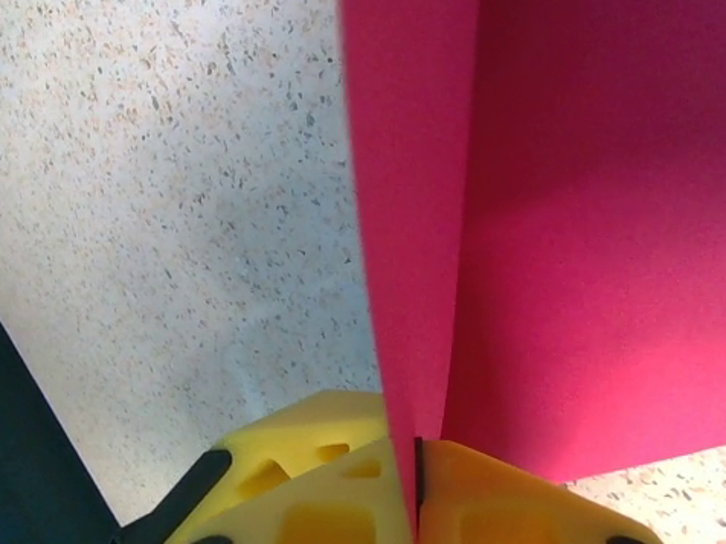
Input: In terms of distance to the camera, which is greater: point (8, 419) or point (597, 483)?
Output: point (8, 419)
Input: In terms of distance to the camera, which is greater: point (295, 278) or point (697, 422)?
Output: point (295, 278)
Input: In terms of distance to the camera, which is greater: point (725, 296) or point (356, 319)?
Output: point (356, 319)
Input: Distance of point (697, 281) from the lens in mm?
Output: 115
